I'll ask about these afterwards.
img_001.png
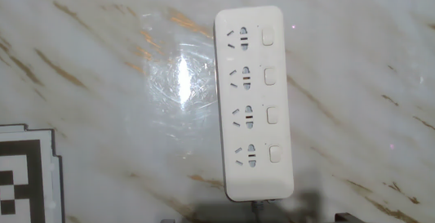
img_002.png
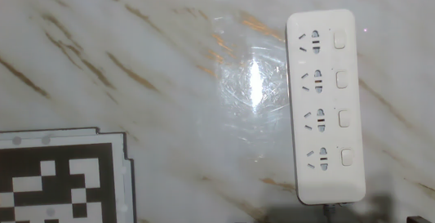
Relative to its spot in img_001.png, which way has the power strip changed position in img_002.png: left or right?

right

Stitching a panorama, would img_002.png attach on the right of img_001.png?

no

